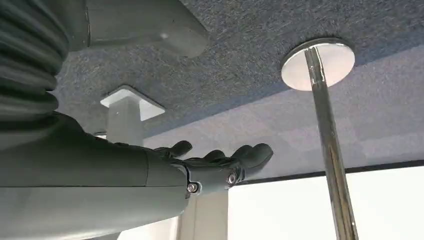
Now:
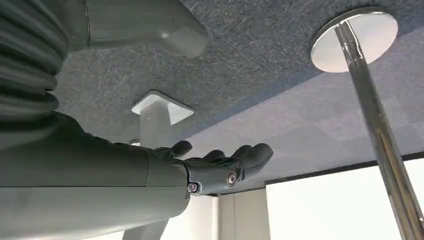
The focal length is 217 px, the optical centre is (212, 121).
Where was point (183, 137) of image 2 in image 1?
[151, 134]
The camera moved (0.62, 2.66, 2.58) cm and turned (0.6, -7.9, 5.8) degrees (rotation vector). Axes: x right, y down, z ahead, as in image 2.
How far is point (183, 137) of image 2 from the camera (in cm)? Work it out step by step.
Match in image 1: (151, 134)
Lens distortion: small
Without the rotation = (151, 134) rotated by (-0.6, 7.9, -5.8) degrees = (184, 140)
Shift in y = 140 - 137 = 3 px, too small to triangulate
Depth by eye: about 160.2 cm
